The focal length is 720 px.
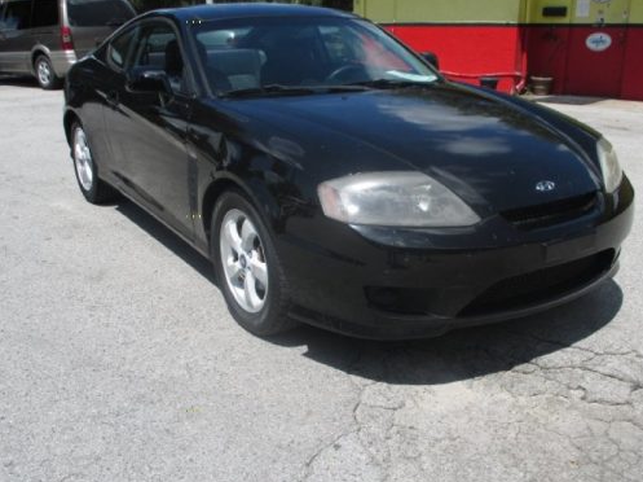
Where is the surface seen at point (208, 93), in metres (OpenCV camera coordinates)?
(-0.58, -0.76, 3.80)

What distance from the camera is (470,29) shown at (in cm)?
1348

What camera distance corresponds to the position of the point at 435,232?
2.83 m

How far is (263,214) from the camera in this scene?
3.17 meters

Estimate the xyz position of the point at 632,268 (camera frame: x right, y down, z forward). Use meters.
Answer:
(1.90, 0.17, 4.36)

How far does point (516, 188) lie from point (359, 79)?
154cm

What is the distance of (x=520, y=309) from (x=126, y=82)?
2.99 metres

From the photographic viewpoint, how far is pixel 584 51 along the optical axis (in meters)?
12.5

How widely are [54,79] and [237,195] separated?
41.1ft

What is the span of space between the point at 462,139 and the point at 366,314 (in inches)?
38.5

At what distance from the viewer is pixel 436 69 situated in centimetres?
490

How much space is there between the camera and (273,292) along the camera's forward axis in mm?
3243

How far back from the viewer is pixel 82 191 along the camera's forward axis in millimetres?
6247

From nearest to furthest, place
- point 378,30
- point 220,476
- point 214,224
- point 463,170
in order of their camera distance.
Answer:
point 220,476 < point 463,170 < point 214,224 < point 378,30

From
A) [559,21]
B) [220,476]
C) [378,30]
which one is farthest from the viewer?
[559,21]

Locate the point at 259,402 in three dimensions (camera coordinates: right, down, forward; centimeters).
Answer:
(-26, 67, 300)

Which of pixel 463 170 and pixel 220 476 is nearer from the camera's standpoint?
pixel 220 476

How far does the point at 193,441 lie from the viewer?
275cm

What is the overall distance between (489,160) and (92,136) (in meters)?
3.36

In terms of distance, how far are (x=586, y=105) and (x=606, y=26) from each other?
1.58m

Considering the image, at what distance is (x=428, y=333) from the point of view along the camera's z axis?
116 inches

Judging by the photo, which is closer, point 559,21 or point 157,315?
point 157,315

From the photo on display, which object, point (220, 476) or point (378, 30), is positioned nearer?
point (220, 476)
